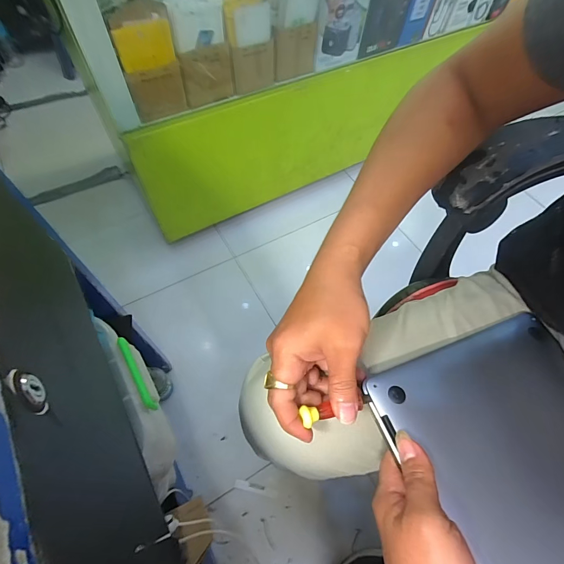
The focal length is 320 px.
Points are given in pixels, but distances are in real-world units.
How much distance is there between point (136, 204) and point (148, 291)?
0.433 meters

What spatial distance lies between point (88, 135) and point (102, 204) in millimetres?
405

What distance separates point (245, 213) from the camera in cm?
114.1

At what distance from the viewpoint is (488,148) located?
1.176 ft

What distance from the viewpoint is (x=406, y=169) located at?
29.5cm

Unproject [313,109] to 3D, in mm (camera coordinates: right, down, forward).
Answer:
(92, -511, 950)

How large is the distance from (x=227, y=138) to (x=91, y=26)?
36.7 centimetres

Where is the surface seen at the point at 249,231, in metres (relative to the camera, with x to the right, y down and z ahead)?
(-0.117, -0.181, 1.142)

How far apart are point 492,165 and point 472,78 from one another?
0.103m

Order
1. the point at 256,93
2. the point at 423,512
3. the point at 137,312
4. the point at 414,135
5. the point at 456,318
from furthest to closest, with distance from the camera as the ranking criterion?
1. the point at 137,312
2. the point at 256,93
3. the point at 456,318
4. the point at 414,135
5. the point at 423,512

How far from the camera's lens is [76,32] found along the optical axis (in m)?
0.547

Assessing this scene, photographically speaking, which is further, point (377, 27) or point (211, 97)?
point (377, 27)

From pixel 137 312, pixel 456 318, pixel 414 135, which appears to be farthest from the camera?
pixel 137 312

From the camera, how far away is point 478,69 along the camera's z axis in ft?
0.943

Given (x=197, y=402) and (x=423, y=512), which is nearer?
(x=423, y=512)

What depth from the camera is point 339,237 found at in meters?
0.279

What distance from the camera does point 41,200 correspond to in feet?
3.620

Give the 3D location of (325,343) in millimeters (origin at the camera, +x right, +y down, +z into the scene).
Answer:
(33, 47, 245)

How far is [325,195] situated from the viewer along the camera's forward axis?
4.039ft

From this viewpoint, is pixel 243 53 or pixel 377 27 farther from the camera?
pixel 377 27

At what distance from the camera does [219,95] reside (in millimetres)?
769

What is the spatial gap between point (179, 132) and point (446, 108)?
655 mm

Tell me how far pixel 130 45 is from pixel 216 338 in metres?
0.721
